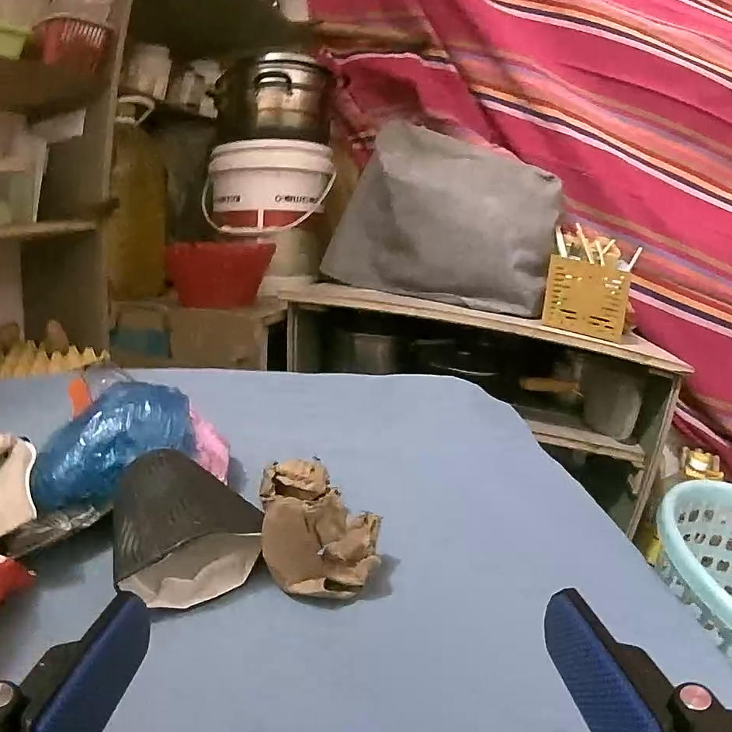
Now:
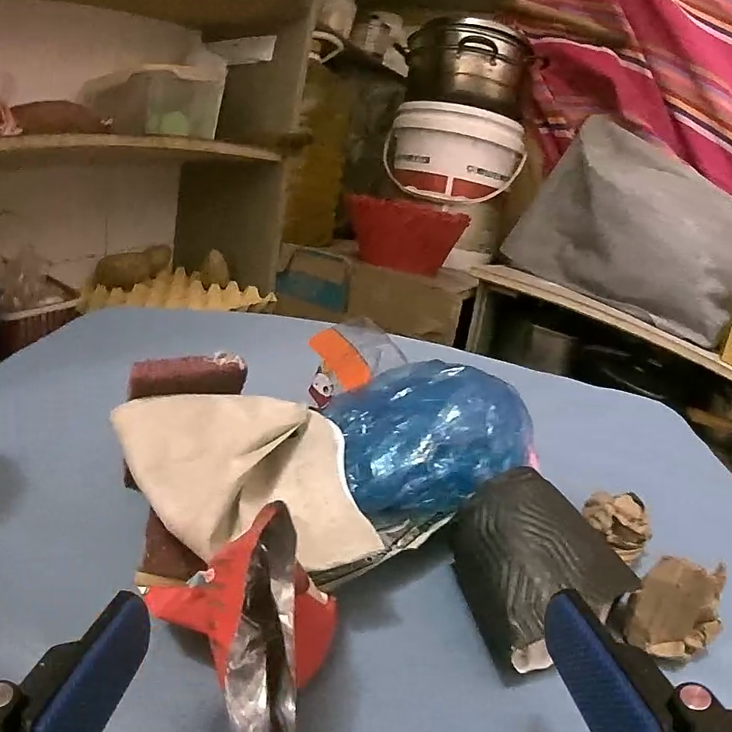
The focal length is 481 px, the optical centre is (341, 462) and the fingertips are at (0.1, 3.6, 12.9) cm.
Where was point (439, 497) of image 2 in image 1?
[104, 485]
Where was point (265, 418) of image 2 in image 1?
out of view
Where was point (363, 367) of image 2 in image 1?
[89, 400]
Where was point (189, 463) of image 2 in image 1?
out of view
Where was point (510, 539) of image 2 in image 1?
[131, 506]
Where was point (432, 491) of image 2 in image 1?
[98, 481]
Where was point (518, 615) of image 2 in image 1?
[129, 570]
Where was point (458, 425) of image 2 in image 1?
[112, 427]
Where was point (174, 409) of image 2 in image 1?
out of view
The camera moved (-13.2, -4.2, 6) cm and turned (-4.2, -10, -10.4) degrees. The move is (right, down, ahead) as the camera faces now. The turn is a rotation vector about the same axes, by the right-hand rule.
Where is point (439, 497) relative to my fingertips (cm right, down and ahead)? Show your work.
Same point in image 1: (104, 485)
Lens distortion: too large to triangulate
Depth: about 21.2 cm
Right of the camera = (x - centre x) * depth / focal length = (439 - 341) * 21.2 / 481 = 4.3 cm
Down from the camera = (y - centre y) * depth / focal length = (497 - 462) * 21.2 / 481 = 1.5 cm
Offset = (right, down, depth) - fingertips = (4.3, 1.5, 21.2) - (0.1, 3.6, 12.9) = (4.2, -2.1, 8.3) cm
Between the fingers? no
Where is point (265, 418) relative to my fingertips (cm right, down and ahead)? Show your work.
Same point in image 1: out of view, so can't triangulate
Depth: about 19.7 cm
Right of the camera = (x - centre x) * depth / focal length = (265 - 341) * 19.7 / 481 = -3.1 cm
Down from the camera = (y - centre y) * depth / focal length = (418 - 462) * 19.7 / 481 = -1.8 cm
Offset = (right, down, depth) - fingertips = (-3.1, -1.8, 19.7) - (0.1, 3.6, 12.9) = (-3.2, -5.4, 6.8) cm
Between the fingers? no
